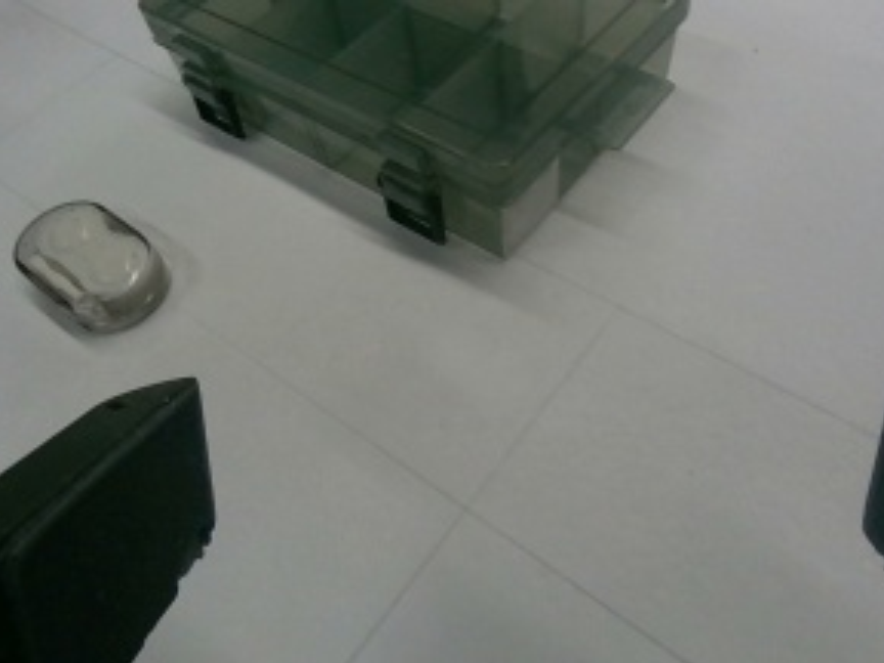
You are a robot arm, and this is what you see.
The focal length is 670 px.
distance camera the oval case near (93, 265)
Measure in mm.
~255mm

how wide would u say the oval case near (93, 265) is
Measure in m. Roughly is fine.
~0.04m

